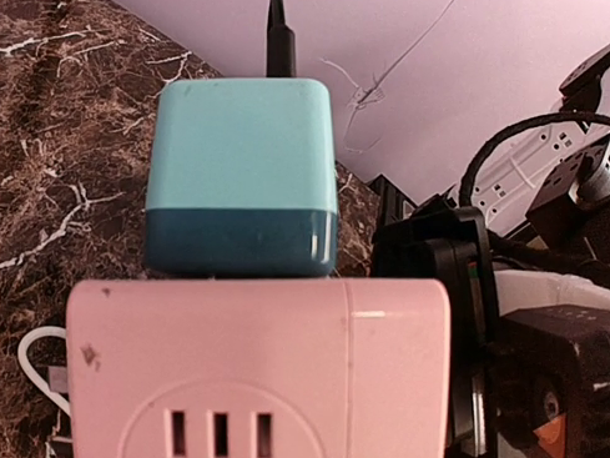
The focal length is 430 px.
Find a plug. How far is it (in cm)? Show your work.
Position in the image: (241, 179)
Edge pixels: (149, 177), (336, 177)
Size in pixels = 336 - 149 = 187 px
Real size: about 4.0 cm
Distance from the camera = focal length * real size / size in pixels = 430 * 4.0 / 187 = 9.2 cm
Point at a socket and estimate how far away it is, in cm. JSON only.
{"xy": [257, 403], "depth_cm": 5.8}
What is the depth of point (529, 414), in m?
0.079
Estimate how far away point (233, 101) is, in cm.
9.1
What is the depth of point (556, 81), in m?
0.568
